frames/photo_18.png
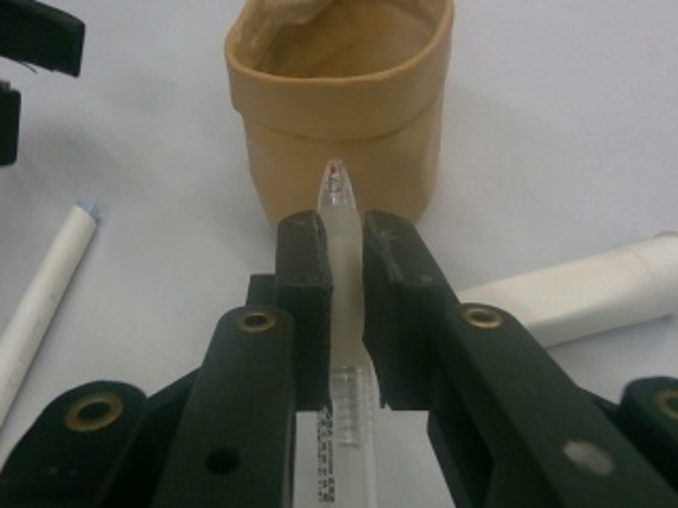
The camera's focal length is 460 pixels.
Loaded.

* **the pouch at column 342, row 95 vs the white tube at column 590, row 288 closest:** The pouch.
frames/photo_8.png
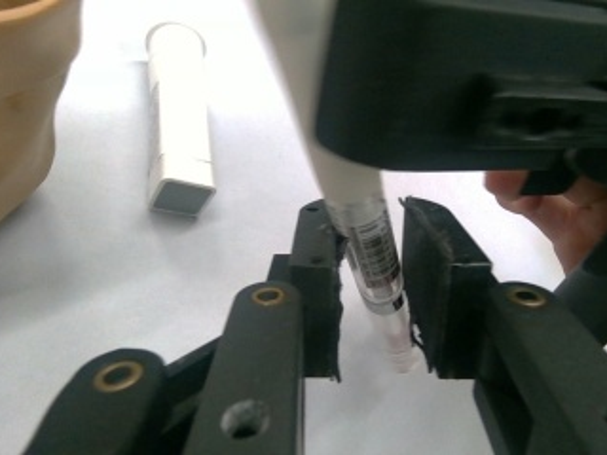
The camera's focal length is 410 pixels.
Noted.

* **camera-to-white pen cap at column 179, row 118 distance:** 16.0 cm.
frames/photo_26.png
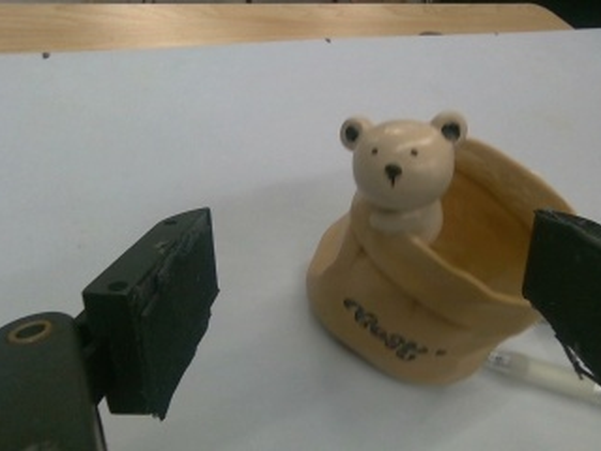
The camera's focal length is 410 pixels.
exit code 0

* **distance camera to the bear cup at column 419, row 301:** 12.7 cm.
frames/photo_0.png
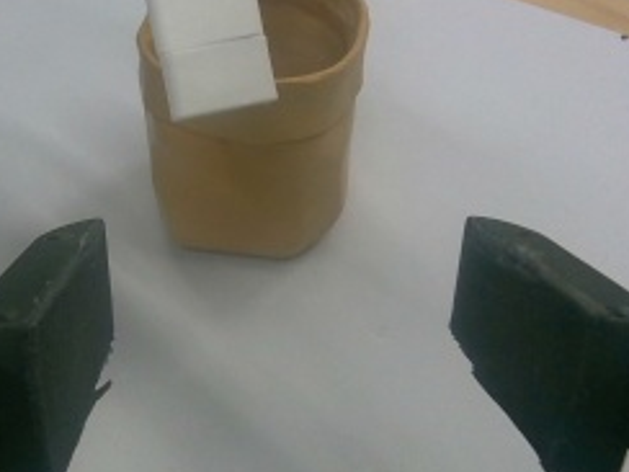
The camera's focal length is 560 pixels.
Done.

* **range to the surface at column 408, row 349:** 18.5 cm.
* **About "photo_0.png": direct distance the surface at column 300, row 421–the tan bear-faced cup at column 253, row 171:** 7.5 cm.
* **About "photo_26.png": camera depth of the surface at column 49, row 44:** 30.3 cm.
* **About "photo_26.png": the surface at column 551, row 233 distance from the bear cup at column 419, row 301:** 4.9 cm.
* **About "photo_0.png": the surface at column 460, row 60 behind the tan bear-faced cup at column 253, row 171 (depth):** 14.2 cm.
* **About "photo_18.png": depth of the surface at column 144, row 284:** 17.7 cm.
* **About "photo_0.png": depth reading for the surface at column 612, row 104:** 28.9 cm.
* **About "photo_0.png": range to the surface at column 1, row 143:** 23.0 cm.
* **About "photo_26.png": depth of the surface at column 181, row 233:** 8.4 cm.
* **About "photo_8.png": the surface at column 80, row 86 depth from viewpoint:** 17.0 cm.
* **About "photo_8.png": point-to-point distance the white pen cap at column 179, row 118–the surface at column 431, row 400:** 15.7 cm.
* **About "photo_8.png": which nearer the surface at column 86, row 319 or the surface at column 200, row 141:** The surface at column 86, row 319.
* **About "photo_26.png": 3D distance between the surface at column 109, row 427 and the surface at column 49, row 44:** 28.0 cm.
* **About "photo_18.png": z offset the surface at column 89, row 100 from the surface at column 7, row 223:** 5.2 cm.
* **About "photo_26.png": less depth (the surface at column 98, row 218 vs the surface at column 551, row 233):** The surface at column 551, row 233.
